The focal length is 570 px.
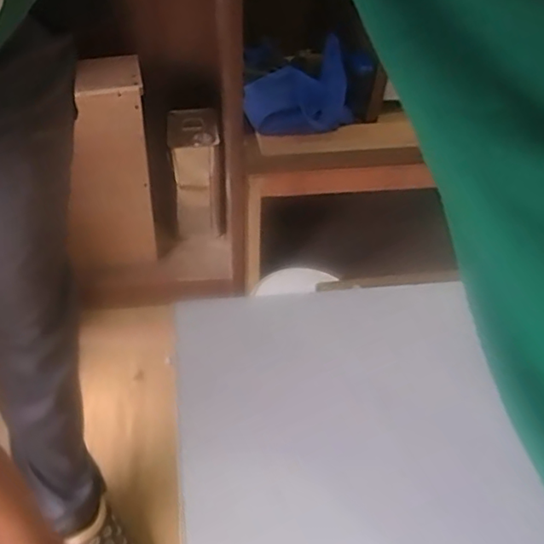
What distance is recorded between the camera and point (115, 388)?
3.359 ft

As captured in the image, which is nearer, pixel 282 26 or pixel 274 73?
pixel 274 73

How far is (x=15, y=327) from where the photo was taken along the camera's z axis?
588 mm

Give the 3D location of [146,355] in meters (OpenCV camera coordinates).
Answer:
(-0.241, 0.156, 1.077)

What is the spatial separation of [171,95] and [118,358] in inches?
24.52

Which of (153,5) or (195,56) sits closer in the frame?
(153,5)

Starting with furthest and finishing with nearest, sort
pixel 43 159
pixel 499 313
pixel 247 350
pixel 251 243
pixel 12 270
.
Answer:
pixel 251 243 → pixel 12 270 → pixel 43 159 → pixel 247 350 → pixel 499 313

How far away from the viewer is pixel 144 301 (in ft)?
3.724

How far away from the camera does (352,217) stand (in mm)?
1110

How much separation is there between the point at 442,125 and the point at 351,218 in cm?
93.7

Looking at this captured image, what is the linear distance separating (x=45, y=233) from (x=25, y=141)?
10.1 centimetres

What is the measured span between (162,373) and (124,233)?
0.278 m

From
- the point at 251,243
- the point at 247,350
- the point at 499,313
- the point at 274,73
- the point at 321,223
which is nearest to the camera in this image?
the point at 499,313

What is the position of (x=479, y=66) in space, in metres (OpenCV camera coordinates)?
(0.055, -0.057, 0.165)

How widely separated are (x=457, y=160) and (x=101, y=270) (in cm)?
103.1

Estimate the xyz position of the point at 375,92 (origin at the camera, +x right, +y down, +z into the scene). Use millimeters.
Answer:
(160, -292, 945)

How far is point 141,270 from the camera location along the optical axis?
1.153m

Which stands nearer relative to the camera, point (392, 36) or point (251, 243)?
point (392, 36)

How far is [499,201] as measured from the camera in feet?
0.562

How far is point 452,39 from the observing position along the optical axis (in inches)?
6.60

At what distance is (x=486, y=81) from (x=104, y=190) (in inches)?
37.42

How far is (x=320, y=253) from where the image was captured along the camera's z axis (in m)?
1.157

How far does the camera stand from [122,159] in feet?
3.283
